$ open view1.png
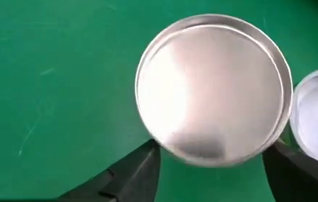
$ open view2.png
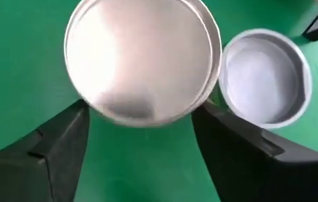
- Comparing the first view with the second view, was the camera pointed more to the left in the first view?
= yes
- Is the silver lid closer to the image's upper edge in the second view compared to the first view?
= yes
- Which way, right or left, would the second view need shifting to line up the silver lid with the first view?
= right
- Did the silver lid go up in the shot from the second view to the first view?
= no
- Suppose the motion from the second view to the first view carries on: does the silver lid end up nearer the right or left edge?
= right
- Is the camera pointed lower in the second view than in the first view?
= yes
